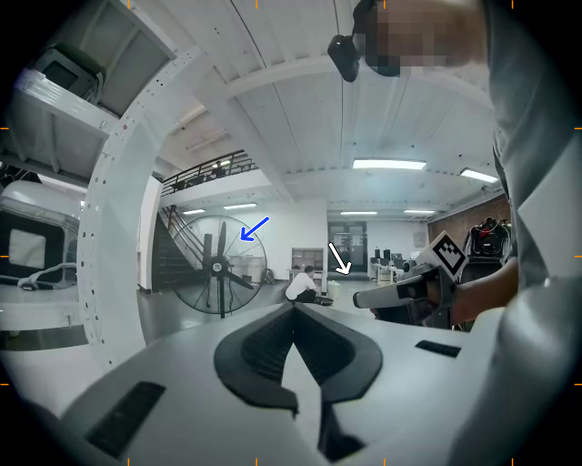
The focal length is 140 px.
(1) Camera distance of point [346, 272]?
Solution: 13.7 feet
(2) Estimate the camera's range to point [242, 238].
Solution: 3.5 feet
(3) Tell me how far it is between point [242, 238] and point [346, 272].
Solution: 13.2 feet
